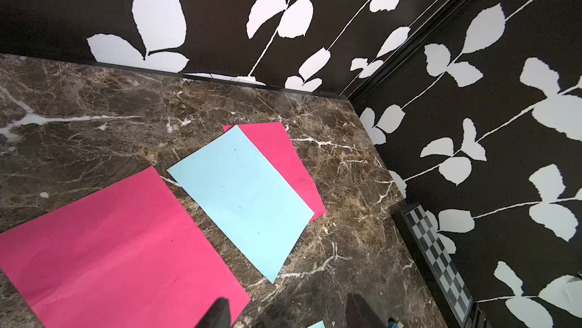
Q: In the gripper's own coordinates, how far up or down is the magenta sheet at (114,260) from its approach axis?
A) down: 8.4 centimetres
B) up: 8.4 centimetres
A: A)
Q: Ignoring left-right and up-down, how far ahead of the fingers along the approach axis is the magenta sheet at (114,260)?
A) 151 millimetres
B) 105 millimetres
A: B)
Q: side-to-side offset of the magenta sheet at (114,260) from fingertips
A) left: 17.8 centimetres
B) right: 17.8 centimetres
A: A)
